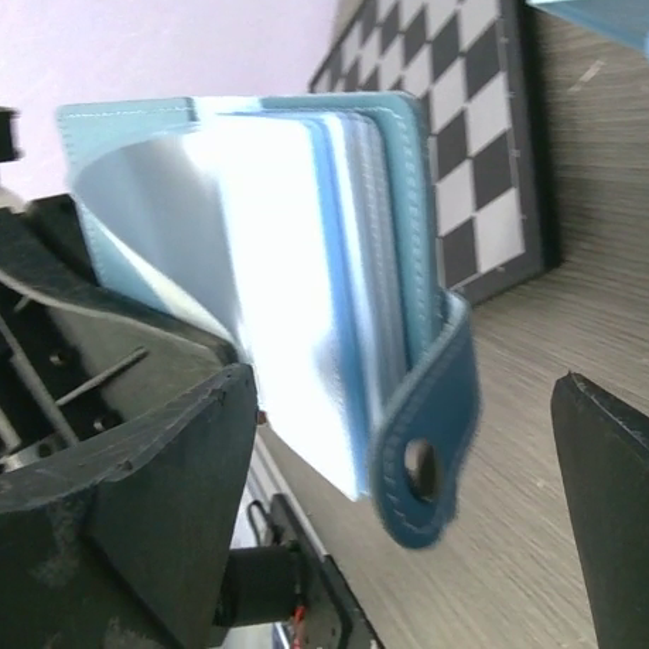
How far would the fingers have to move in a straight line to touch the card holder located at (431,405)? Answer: 0.014 metres
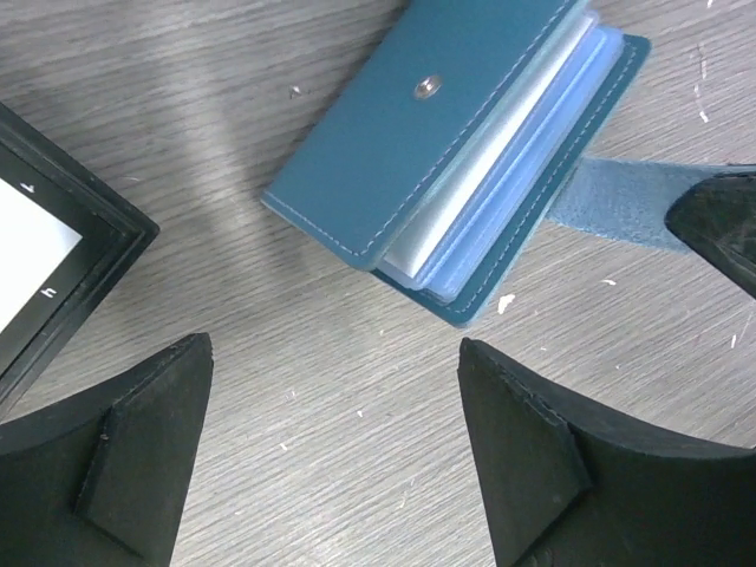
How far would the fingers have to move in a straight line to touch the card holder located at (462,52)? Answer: 0.095 metres
